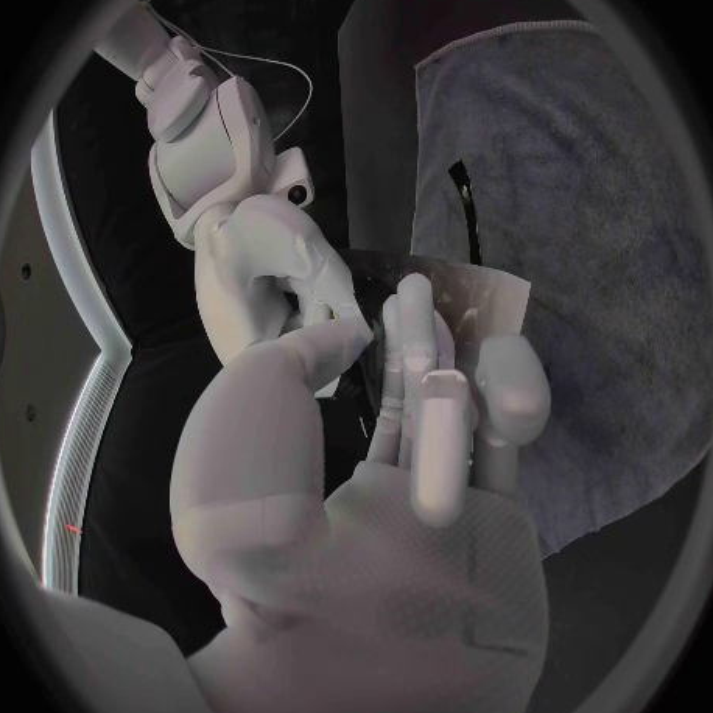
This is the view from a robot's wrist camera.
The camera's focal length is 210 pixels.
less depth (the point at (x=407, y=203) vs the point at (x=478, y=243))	point at (x=478, y=243)
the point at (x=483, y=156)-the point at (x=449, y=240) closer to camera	point at (x=483, y=156)
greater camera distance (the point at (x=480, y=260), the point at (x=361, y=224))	point at (x=361, y=224)
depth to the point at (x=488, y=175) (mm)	123
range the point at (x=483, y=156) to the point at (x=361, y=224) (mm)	410
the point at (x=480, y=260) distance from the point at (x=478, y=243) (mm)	12
